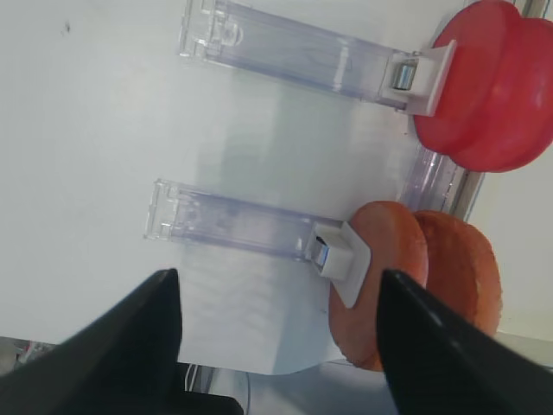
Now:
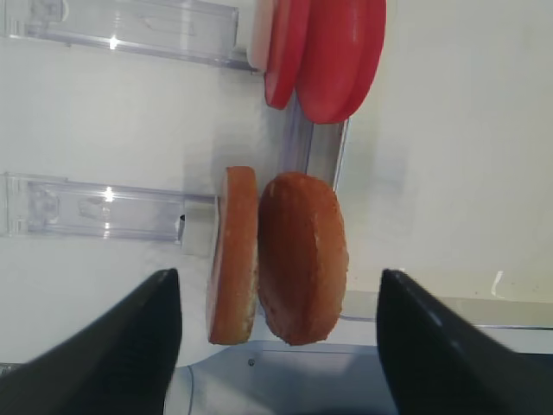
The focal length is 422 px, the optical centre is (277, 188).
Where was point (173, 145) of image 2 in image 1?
[311, 170]
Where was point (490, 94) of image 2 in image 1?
out of view
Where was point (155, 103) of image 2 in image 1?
[302, 129]
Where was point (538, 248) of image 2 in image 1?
out of view
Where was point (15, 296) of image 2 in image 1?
hidden
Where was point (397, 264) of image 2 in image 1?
hidden
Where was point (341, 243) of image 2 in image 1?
[499, 291]
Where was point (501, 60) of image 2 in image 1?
out of view
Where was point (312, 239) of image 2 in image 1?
[472, 284]
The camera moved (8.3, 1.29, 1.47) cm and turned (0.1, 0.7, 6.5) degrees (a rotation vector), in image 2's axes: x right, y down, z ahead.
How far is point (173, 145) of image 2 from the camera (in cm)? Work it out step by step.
Same point in image 1: (311, 170)
Lens distortion: small
Without the rotation = (311, 170) rotated by (-0.1, -0.7, -6.5) degrees = (304, 167)
Parallax in x = 304 - 173 = 131 px
Pixels from centre = 304 - 277 = 27 px
Depth = (focal length × move right - pixels from centre × move ahead) / parallax = (422 × 8.3 - 27 × 1.47) / 131 = (3502.6 - 39.69) / 131 = 3462.91 / 131 = 26.4 cm
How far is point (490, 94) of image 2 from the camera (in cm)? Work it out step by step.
Same point in image 1: out of view, so can't triangulate
Estimated depth ≈ 28.9 cm
